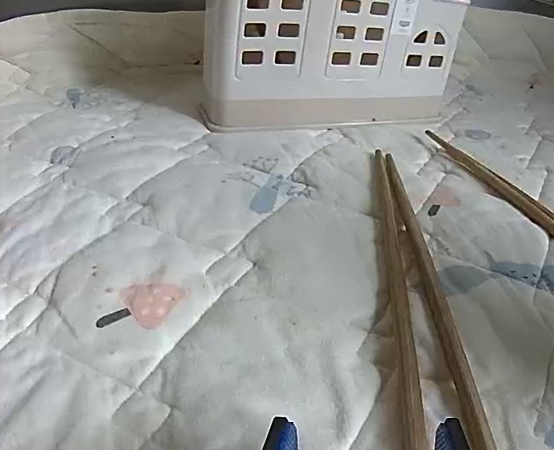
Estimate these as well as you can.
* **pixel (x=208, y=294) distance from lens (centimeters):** 20.3
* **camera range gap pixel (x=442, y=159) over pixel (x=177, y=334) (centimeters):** 14.4
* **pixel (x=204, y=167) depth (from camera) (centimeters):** 29.5
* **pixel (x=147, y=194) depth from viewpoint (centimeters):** 26.6
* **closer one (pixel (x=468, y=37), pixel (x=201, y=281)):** pixel (x=201, y=281)
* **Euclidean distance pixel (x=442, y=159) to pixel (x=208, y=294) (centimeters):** 20.3
